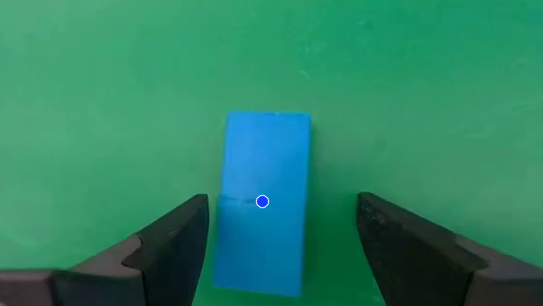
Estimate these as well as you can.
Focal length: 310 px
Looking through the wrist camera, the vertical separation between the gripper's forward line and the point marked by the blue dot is 4mm up.
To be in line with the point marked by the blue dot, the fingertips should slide 7mm left.
